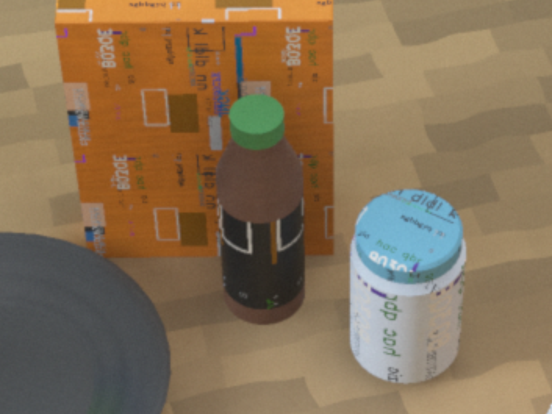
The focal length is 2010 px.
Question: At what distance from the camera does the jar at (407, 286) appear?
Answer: about 111.1 cm

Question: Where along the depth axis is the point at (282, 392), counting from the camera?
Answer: about 117.9 cm

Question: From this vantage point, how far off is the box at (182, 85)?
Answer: about 113.1 cm

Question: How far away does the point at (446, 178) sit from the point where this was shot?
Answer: about 128.5 cm

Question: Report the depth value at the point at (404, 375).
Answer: about 116.8 cm

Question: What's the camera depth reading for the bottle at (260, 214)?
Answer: about 113.5 cm

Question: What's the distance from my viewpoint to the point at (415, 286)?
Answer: about 111.1 cm

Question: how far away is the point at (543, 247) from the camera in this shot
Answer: about 124.6 cm

